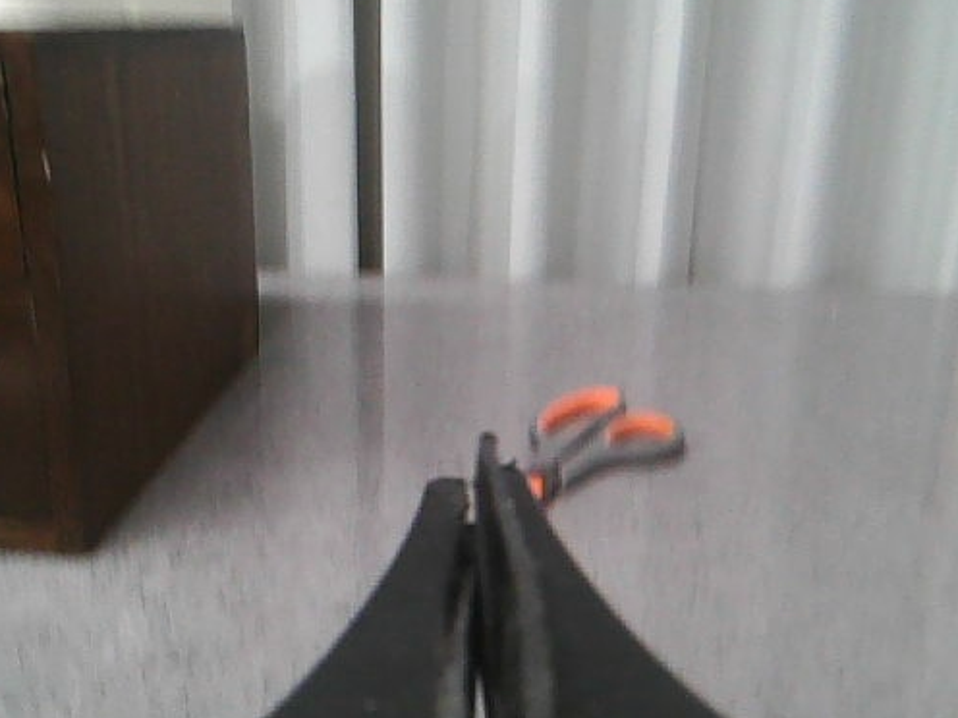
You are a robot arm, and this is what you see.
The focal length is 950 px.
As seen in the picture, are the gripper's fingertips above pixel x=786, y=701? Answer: Yes.
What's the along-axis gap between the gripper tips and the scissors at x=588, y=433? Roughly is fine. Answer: 36 centimetres along the approach axis.
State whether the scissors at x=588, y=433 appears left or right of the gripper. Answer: Confirmed: right.
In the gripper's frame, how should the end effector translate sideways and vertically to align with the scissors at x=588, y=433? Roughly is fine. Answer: Shift 6 centimetres right and 18 centimetres down.
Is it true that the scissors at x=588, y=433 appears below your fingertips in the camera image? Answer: No.
